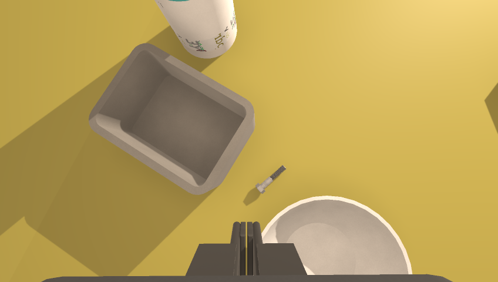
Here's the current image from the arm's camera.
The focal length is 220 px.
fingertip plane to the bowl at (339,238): 0.101 m
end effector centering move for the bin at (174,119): 0.076 m to the left, 0.068 m up
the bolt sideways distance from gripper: 0.023 m to the right
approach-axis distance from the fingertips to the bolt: 0.108 m
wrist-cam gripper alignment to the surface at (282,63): 0.039 m to the right, 0.127 m up
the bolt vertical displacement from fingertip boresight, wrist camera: 0.007 m up
